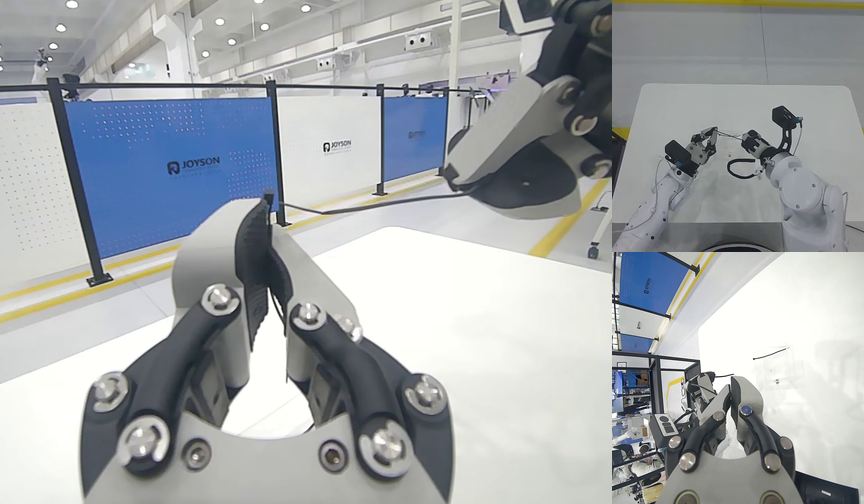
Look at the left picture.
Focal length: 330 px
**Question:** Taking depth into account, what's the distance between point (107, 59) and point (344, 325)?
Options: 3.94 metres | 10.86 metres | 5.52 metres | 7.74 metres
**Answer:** 7.74 metres

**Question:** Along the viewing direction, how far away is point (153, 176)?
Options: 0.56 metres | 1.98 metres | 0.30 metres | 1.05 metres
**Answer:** 1.98 metres

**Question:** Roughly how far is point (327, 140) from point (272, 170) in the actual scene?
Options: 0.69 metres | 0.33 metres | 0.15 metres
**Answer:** 0.69 metres

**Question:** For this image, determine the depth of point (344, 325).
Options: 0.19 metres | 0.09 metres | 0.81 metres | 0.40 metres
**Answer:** 0.09 metres

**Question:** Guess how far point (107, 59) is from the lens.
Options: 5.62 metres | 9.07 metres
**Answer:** 5.62 metres

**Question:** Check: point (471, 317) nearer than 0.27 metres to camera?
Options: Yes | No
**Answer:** No

